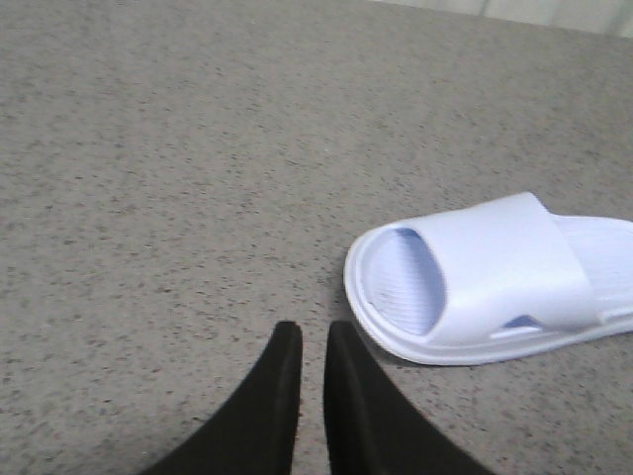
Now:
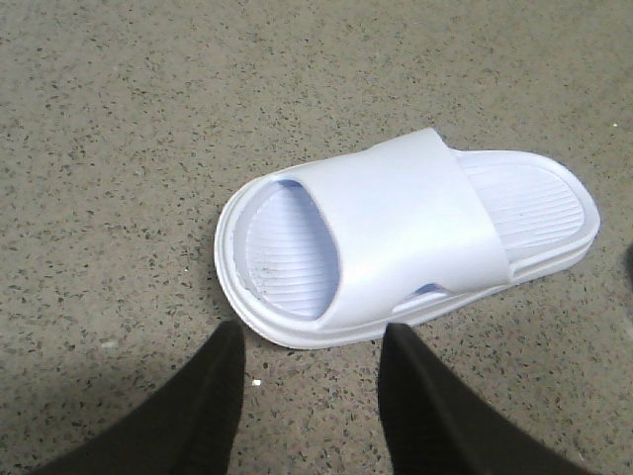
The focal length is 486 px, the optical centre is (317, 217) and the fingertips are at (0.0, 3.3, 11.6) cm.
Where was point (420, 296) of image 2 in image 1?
[516, 328]
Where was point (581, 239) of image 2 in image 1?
out of view
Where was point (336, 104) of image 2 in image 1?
[445, 176]
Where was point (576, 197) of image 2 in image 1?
out of view
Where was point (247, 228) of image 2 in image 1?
[371, 262]
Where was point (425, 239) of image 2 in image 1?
[521, 277]
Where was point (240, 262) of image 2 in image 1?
[365, 284]
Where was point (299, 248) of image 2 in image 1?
[410, 283]
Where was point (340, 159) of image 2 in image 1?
[448, 214]
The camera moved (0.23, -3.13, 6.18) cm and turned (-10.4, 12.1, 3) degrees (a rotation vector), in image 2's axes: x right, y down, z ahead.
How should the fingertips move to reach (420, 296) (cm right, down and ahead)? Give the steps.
Same point in image 1: (516, 328)
Lens distortion: small
Corrected for the turn = (516, 328) rotated by (10.4, -12.1, -3) degrees = (404, 227)
Disparity in y = 227 - 296 = -69 px
Pixels from centre = 227 - 217 = 10 px
Depth = (focal length * move down - pixels from centre * move ahead) / disparity = (486 * (-3.13) - 10 * 6.18) / (-69) = (-1521.18 - 61.8) / (-69) = -1582.98 / (-69) = 22.9 cm
Right of the camera = (x - centre x) * depth / focal length = (420 - 317) * 22.9 / 486 = 4.9 cm
Down from the camera = (y - centre y) * depth / focal length = (296 - 217) * 22.9 / 486 = 3.7 cm
Offset = (right, down, depth) - fingertips = (4.9, 3.7, 22.9) - (0.0, 3.3, 11.6) = (4.9, 0.4, 11.3) cm
Between the fingers? no
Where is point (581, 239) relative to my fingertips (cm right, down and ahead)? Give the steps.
Same point in image 1: out of view, so can't triangulate
Depth ~ 28.5 cm
Right of the camera ~ 15.3 cm
Down from the camera ~ 1.3 cm
Offset = (right, down, depth) - fingertips = (15.3, 1.3, 28.5) - (0.0, 3.3, 11.6) = (15.3, -2.0, 16.9) cm
Between the fingers? no
